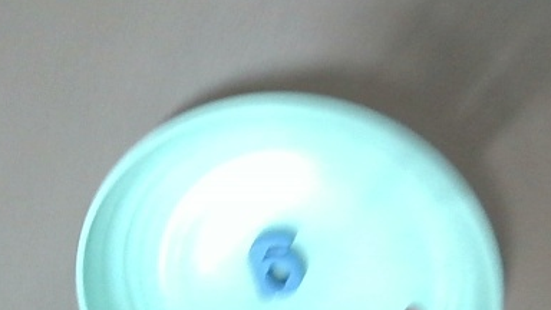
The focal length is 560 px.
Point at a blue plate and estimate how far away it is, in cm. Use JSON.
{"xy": [270, 221], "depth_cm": 27.0}
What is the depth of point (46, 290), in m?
0.293
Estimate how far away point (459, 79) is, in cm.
24.8
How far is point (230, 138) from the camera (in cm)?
24.8
